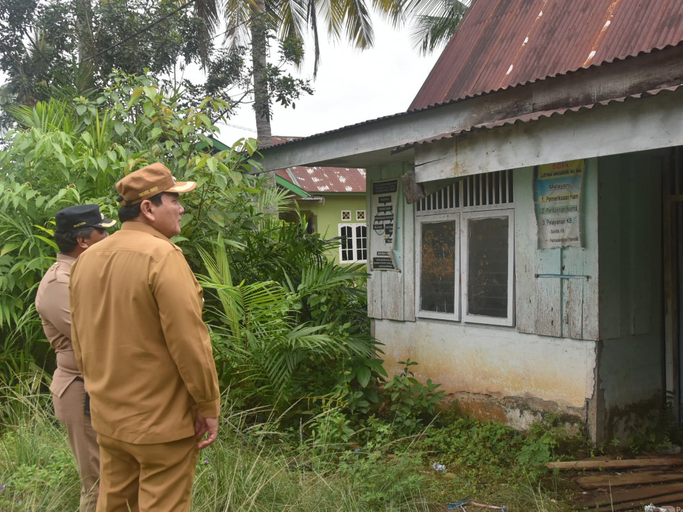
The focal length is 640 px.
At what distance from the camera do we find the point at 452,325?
5973 mm

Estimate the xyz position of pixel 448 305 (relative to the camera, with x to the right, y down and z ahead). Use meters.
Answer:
(1.01, 0.46, 6.04)

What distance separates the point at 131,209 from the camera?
2.59m

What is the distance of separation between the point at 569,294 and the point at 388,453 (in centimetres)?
191

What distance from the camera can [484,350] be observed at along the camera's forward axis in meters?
5.66

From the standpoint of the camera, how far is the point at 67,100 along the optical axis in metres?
7.07

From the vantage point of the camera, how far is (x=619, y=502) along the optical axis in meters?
4.15

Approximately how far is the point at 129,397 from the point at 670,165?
4883 mm

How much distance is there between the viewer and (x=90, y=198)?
5853 mm

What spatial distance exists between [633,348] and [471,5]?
451cm

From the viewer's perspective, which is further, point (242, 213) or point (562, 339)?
point (242, 213)

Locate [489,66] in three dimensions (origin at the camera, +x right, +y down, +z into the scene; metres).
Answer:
(1.45, -1.87, 6.27)

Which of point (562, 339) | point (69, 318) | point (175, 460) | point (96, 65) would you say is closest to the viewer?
point (175, 460)

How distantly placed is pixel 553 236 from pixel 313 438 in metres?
2.47

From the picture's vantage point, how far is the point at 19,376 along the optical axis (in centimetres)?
539

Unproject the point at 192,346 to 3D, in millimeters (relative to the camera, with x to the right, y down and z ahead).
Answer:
(-553, 337, 2378)

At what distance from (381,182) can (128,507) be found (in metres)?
4.79

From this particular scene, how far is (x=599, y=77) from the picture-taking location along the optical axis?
4450 mm

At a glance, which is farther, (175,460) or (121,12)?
(121,12)

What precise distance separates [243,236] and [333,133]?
154cm

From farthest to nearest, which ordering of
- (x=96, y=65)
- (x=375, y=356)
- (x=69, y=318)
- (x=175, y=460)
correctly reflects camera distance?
(x=96, y=65) > (x=375, y=356) > (x=69, y=318) > (x=175, y=460)

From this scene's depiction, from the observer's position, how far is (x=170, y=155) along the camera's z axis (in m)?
6.64

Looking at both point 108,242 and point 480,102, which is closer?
point 108,242
